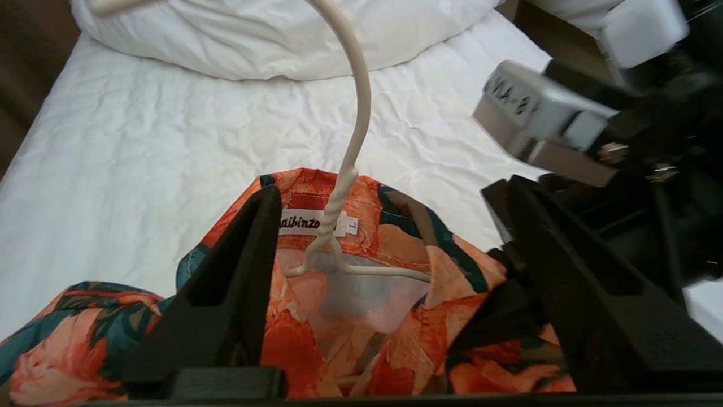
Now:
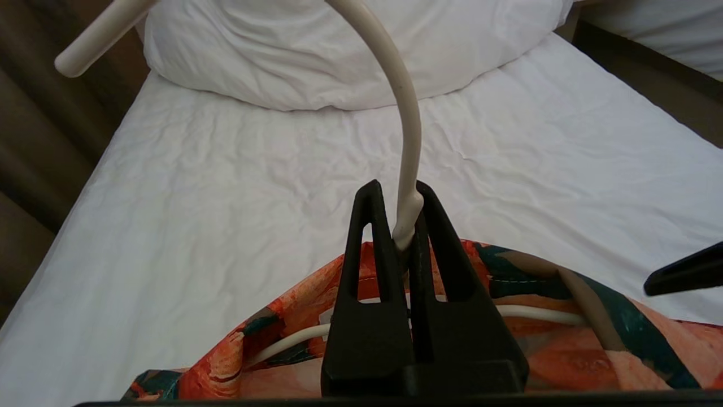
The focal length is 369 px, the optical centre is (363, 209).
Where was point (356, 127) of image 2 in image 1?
[307, 97]
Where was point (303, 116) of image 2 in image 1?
[253, 85]
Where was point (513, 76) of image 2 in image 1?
[456, 50]
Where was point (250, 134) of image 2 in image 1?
[198, 103]
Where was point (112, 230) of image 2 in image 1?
[53, 201]
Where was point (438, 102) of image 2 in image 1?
[387, 74]
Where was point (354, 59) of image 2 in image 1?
[303, 28]
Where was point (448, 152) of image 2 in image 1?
[395, 122]
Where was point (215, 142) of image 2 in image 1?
[161, 111]
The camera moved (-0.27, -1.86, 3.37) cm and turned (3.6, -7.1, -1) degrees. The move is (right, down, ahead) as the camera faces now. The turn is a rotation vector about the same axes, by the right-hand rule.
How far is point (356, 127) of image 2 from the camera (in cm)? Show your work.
In image 1: (307, 97)
Lens distortion: small
Corrected for the turn = (307, 97) rotated by (-3.6, 7.1, 1) degrees = (355, 122)
Disparity in y = 122 - 127 = -5 px, too small to triangulate
Estimated depth: about 77.9 cm
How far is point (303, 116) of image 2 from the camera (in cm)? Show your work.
In image 1: (253, 85)
Lens distortion: small
Corrected for the turn = (253, 85) rotated by (-3.6, 7.1, 1) degrees = (305, 112)
Disparity in y = 112 - 116 = -4 px, too small to triangulate
Estimated depth: about 83.4 cm
